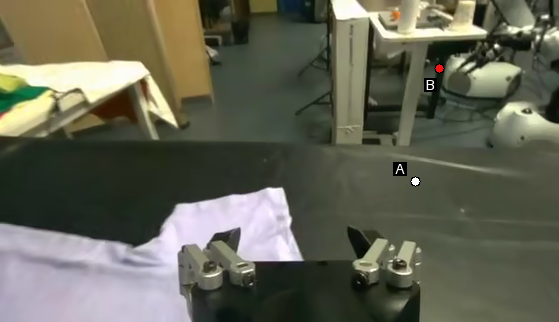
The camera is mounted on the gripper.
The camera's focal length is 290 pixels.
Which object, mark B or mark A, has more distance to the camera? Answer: That would be mark B.
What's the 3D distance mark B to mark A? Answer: Estimated: 191.4cm.
